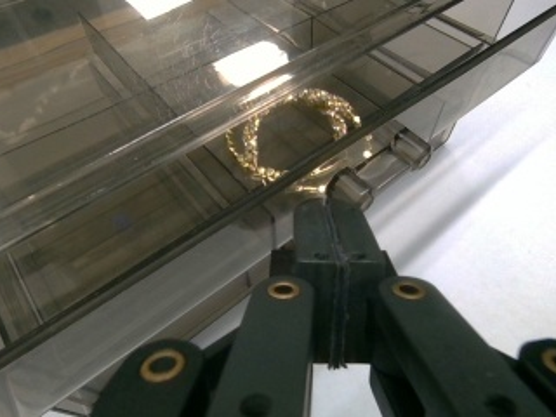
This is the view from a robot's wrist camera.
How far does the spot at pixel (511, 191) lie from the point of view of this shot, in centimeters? 21.2cm.
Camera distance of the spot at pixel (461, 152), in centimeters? 23.1cm.
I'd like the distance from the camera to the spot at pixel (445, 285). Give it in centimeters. 18.1cm.
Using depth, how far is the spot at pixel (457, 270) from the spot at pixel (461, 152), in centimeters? 8.3cm.
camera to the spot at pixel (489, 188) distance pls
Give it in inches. 8.4in.
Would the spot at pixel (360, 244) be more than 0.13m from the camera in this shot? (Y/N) N.
